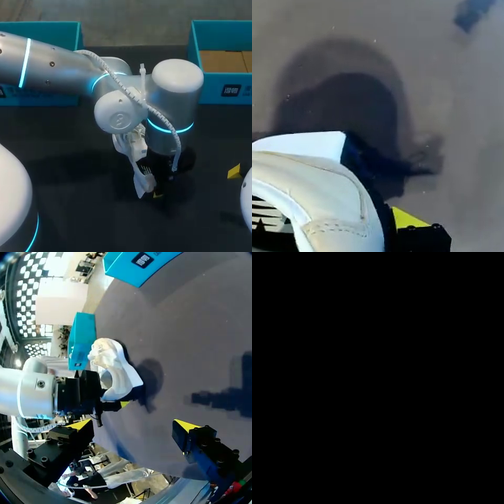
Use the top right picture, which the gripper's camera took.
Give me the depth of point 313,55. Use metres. 0.134 metres
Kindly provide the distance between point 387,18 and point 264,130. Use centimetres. 14.1 centimetres
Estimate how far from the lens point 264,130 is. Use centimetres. 13.0 centimetres
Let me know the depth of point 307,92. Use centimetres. 13.5 centimetres
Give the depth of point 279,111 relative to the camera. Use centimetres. 13.2 centimetres
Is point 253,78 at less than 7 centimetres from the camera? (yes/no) no
